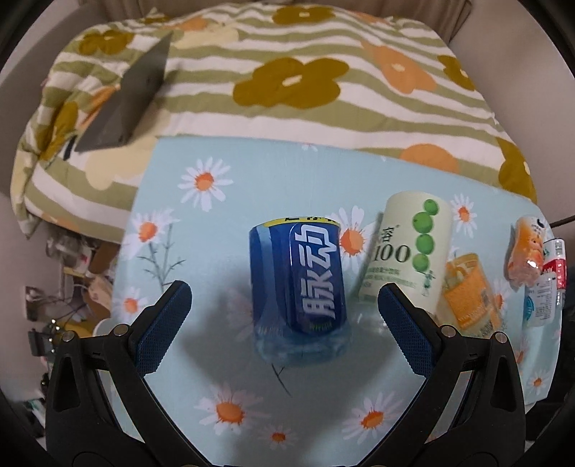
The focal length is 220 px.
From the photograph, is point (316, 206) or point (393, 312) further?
point (316, 206)

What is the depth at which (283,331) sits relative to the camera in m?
0.110

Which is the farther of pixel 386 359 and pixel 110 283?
pixel 110 283

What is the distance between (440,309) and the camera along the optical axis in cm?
13.6

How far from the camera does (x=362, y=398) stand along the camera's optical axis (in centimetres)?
14.2

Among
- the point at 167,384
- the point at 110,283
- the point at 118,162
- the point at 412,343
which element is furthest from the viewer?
the point at 110,283

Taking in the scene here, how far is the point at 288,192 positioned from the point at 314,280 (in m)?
0.100

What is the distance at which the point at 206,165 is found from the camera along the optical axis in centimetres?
20.3

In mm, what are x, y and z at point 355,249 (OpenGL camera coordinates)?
(60, -25, -184)

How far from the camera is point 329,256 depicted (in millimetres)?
124

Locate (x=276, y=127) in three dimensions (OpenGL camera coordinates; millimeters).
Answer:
(-19, 191, -430)

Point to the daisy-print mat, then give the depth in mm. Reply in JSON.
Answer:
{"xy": [222, 387], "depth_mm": 143}

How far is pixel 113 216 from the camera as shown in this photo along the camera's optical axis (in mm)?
453

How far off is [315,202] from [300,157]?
0.160ft

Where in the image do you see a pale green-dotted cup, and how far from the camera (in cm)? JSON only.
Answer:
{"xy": [406, 251], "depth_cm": 12.7}

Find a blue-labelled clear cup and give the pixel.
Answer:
[300,287]

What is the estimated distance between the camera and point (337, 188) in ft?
0.660

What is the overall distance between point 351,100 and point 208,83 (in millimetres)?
376

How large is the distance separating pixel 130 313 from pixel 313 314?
0.171m

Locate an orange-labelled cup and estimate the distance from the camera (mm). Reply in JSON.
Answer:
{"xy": [467, 290], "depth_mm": 119}

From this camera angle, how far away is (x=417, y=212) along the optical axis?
135 millimetres
